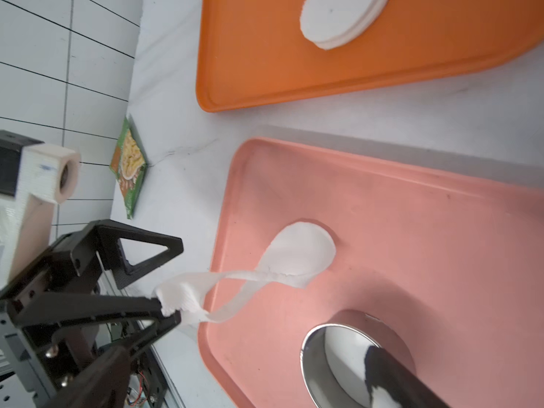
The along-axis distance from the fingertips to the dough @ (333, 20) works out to 7.0in.
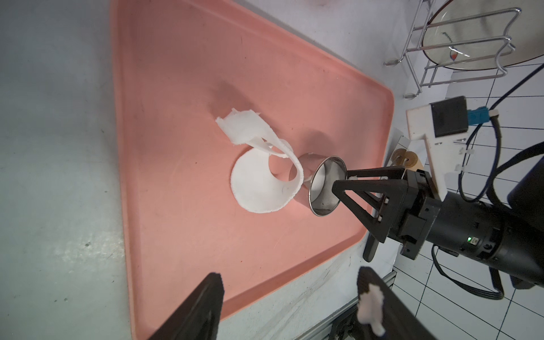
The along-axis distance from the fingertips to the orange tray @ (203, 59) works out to 4.1in.
